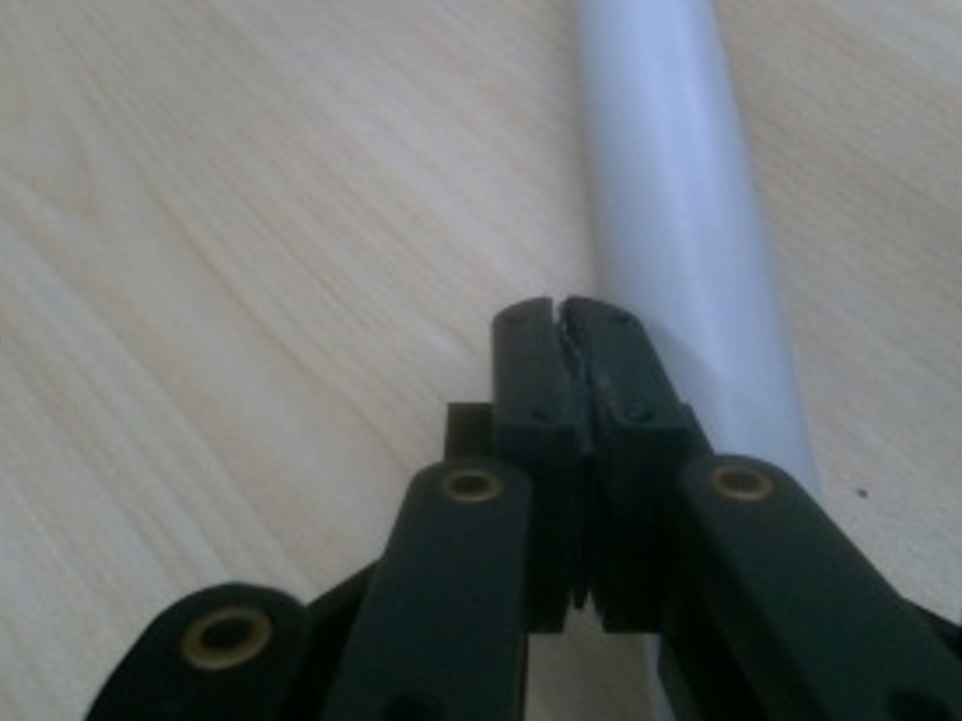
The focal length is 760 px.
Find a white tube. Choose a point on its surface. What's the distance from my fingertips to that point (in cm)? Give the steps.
Where the fingertips would meet: pixel (547, 366), depth ~ 11.2 cm
White tube: pixel (683, 236), depth ~ 11.9 cm
Forward = object depth - fingertip depth = 11.9 - 11.2 = 0.7 cm
Right of the fingertips ~ 2.2 cm
Down from the fingertips ~ -2.0 cm
Distance = sqrt(forward**2 + right**2 + down**2) = sqrt(0.7**2 + 2.2**2 + (-2.0)**2) = 3.1 cm
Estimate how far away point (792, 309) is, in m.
0.128
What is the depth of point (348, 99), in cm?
15.2
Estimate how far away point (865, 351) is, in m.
0.124
